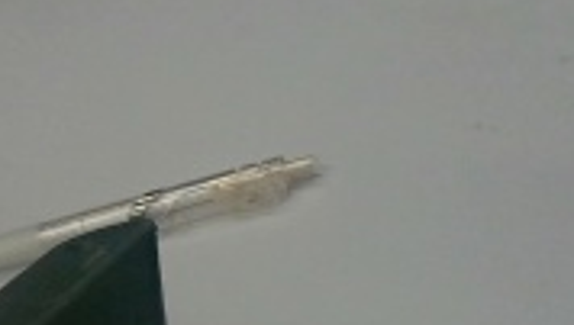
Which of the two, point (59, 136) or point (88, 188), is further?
point (59, 136)

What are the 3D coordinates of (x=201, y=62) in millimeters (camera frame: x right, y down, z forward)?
(-36, -43, 321)

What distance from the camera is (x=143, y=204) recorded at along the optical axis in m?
0.250

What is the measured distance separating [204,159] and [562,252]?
0.137m

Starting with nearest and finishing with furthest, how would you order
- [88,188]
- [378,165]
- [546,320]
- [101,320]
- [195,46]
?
[101,320] < [546,320] < [378,165] < [88,188] < [195,46]

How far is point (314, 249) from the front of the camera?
0.760 ft

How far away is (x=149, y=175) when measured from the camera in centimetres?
27.5

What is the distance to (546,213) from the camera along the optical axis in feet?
0.722

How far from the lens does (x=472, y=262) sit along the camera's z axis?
213 mm

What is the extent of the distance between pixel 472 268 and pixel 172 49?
7.20 inches

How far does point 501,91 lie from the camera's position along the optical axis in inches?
10.51

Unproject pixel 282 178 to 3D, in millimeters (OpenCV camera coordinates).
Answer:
(-1, 6, 248)

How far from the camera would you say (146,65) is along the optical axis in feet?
1.076

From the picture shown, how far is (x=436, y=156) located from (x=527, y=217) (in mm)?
43

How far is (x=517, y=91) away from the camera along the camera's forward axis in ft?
0.869

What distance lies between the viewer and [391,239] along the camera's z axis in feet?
0.745

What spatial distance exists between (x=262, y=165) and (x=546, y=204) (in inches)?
3.86

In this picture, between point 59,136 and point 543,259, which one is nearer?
point 543,259

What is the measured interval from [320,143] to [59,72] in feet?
0.450

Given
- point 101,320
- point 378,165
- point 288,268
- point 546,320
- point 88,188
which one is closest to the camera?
point 101,320

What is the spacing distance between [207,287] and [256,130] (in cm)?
7.5

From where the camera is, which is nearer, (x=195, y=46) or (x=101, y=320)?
(x=101, y=320)

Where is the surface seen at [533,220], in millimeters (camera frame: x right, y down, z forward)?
(80, 19, 219)
